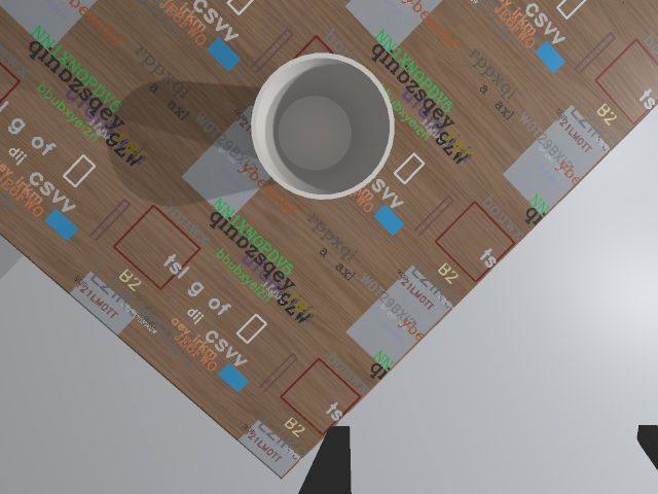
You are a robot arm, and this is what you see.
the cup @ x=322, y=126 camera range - 46 cm
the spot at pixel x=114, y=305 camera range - 47 cm
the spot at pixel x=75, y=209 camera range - 46 cm
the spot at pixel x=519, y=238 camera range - 49 cm
